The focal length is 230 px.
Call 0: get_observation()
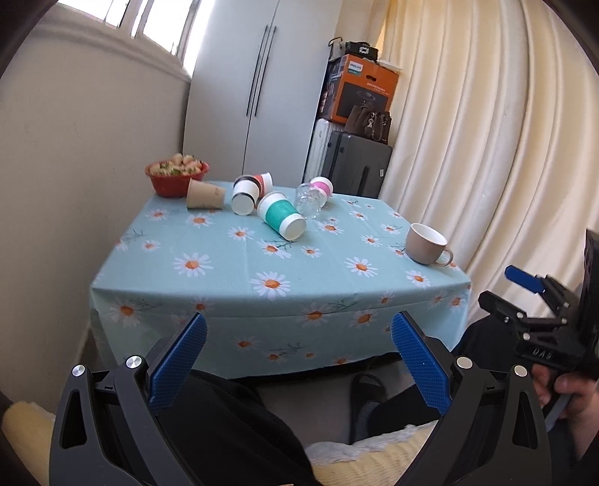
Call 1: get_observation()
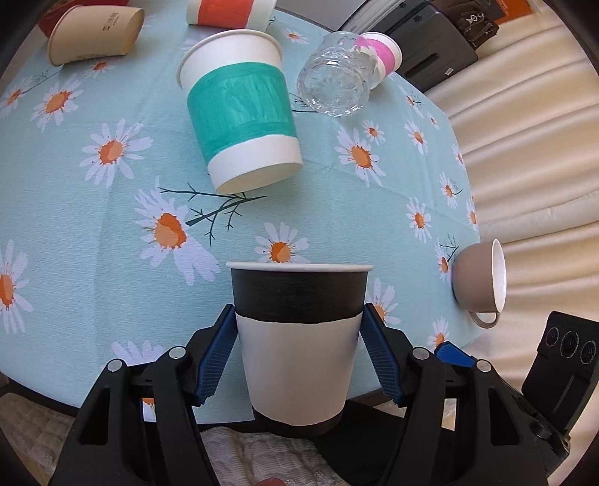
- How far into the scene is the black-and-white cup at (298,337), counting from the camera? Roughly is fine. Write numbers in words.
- Nine centimetres
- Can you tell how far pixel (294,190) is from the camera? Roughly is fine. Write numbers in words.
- Seventeen centimetres
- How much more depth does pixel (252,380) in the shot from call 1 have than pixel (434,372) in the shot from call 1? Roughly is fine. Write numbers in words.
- Four centimetres
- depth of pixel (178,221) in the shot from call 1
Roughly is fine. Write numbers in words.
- Thirteen centimetres
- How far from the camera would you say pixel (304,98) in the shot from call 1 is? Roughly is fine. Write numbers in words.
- Nineteen centimetres
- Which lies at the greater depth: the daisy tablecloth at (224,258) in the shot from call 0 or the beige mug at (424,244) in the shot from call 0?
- The beige mug
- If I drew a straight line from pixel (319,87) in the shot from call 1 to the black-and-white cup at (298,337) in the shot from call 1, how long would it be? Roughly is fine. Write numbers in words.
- Twenty centimetres
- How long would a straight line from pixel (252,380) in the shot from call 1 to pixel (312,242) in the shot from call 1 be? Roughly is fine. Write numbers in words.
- Eleven centimetres
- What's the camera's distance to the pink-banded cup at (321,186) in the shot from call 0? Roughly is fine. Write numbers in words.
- Sixty-five centimetres
